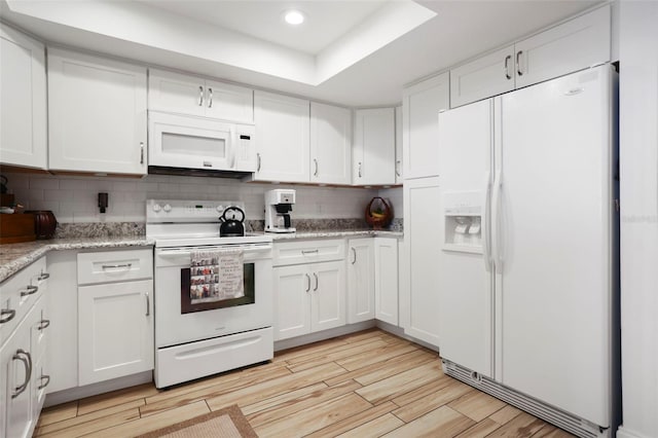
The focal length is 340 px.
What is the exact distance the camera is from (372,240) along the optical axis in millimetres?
3307

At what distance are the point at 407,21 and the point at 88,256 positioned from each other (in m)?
2.38

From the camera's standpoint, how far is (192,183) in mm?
2932

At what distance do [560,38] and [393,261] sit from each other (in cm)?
197

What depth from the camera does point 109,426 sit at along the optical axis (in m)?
1.84

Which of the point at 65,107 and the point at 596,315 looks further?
the point at 65,107

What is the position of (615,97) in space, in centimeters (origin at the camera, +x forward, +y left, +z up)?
(165, -137, 58)

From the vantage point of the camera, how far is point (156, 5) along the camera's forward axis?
2.25m

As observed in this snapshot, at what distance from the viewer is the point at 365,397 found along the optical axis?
212 centimetres

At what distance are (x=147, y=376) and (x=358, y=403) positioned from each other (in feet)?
4.63

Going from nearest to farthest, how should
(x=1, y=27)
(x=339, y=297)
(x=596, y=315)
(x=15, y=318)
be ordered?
(x=15, y=318) → (x=596, y=315) → (x=1, y=27) → (x=339, y=297)

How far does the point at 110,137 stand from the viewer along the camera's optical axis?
2369 millimetres

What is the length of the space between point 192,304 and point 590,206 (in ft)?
7.71

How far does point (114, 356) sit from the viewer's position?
213cm

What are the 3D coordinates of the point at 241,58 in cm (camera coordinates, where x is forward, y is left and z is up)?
(259, 66, 121)

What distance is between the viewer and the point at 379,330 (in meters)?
3.35

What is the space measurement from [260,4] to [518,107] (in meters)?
1.71

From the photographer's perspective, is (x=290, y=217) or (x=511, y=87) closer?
(x=511, y=87)

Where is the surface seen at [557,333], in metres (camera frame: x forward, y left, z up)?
(1.77, -1.17, -0.59)

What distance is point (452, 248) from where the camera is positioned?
2.28 metres

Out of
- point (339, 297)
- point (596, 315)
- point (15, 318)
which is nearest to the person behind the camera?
point (15, 318)

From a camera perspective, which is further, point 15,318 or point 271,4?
point 271,4

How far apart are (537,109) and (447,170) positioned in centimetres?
61
